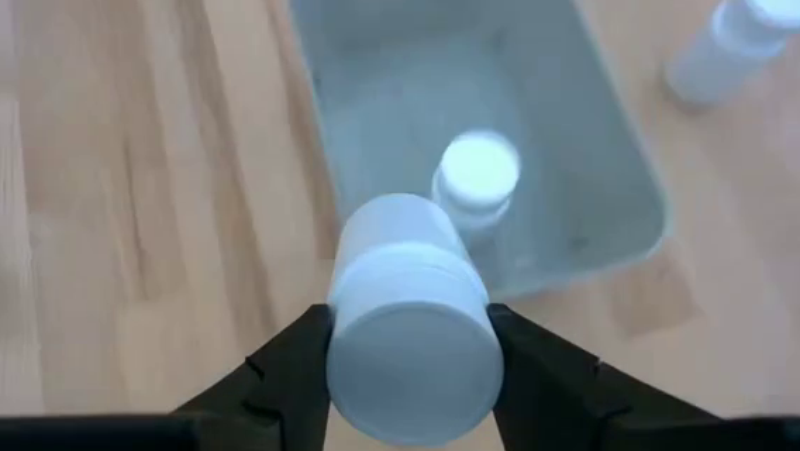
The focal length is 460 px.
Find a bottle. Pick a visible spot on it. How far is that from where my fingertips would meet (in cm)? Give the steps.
Where the fingertips would meet: at (404, 322), depth: about 10.9 cm
Bottle: at (759, 16), depth: about 22.7 cm
Ahead = object depth - fingertip depth = 22.7 - 10.9 = 11.8 cm
Right of the fingertips: about 19.0 cm
Down from the fingertips: about -13.3 cm
Straight-line distance = sqrt(ahead^2 + right^2 + down^2) = sqrt(11.8^2 + 19.0^2 + (-13.3)^2) = 26.0 cm
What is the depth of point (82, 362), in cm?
26.0
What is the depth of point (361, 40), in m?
0.297
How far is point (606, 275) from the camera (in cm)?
26.3
